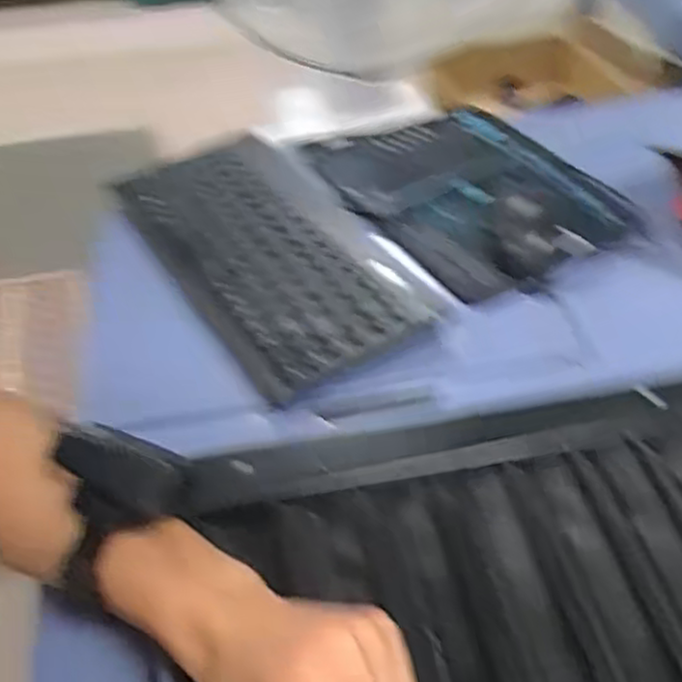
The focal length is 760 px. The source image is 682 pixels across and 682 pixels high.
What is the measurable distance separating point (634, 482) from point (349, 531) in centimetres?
18.5

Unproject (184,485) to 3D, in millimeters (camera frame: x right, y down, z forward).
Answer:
(-86, 79, 421)

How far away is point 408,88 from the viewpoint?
1.147 m

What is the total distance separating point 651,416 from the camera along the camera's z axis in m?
0.511

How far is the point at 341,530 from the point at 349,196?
323 millimetres

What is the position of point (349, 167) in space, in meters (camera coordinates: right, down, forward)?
(0.008, -0.164, 0.721)

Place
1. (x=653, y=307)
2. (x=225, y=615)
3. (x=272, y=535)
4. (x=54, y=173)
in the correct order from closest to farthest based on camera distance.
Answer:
(x=225, y=615) < (x=272, y=535) < (x=653, y=307) < (x=54, y=173)

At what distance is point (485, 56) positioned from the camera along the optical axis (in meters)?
1.358

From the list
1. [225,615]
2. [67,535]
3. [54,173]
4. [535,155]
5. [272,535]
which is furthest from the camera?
[54,173]

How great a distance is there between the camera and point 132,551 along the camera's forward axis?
36.8cm

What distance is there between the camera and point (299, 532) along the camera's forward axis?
0.456 m

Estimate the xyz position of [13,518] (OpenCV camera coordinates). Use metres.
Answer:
(-0.169, 0.091, 0.394)

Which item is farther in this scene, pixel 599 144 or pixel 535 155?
pixel 599 144

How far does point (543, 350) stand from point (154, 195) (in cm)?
35.0

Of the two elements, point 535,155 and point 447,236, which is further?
point 535,155

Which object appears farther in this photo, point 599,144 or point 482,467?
point 599,144

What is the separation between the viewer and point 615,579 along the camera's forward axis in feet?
1.451

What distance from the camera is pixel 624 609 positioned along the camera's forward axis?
17.07 inches

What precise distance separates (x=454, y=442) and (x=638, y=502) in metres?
0.119

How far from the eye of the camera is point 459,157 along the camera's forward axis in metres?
0.691

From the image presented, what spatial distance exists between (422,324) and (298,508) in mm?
164

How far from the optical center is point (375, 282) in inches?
22.08

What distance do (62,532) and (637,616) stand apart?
12.54 inches
